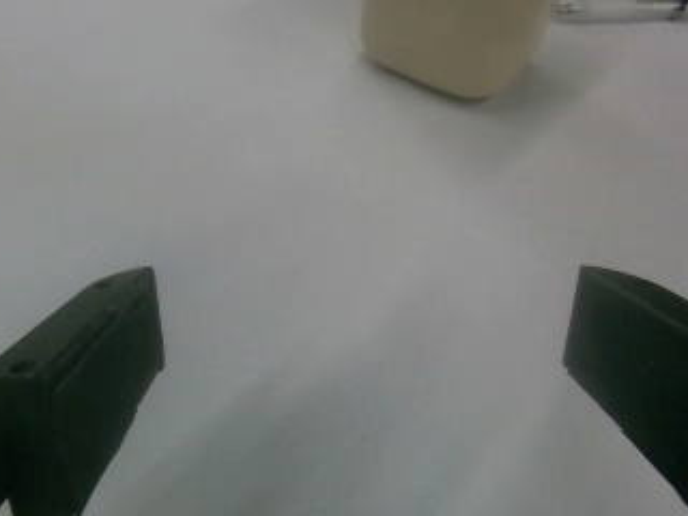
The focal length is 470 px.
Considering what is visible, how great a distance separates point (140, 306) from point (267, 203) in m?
0.104

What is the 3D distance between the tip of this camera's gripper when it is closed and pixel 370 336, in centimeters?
4.2

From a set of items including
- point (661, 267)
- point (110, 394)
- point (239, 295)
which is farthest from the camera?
point (661, 267)

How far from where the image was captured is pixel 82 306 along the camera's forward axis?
0.241 ft

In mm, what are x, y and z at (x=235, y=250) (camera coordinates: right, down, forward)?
(-39, -3, 166)

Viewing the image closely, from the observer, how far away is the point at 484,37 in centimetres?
20.1

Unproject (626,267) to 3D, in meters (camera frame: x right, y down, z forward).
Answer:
(0.106, 0.004, 0.180)

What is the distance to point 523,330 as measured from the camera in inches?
6.28

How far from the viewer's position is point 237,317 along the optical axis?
0.151 meters

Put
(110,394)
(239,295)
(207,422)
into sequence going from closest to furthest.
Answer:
1. (110,394)
2. (207,422)
3. (239,295)

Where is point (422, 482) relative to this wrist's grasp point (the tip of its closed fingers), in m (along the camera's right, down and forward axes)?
(0.018, 0.053, 0.014)

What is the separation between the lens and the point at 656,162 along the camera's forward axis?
0.221 metres

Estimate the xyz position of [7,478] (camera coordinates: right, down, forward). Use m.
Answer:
(-0.043, 0.028, 0.057)

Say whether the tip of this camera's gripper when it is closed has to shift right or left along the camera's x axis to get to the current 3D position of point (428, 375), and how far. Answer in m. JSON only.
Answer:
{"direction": "right", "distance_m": 0.023}

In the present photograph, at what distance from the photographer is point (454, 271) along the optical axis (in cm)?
17.1

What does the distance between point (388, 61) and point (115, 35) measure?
146 millimetres

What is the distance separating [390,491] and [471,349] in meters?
0.052

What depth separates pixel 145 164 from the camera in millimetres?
187

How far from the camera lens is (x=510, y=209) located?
19.2 centimetres

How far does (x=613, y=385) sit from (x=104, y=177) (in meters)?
0.180

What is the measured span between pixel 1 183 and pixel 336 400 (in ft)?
0.500

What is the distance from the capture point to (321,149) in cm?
20.3

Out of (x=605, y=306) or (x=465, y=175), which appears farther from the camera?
(x=465, y=175)

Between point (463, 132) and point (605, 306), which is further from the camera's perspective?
point (463, 132)

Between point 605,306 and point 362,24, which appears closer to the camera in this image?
point 605,306

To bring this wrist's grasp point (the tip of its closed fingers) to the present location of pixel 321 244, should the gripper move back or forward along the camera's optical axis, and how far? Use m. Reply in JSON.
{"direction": "forward", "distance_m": 0.058}

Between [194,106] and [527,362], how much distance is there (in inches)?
6.90
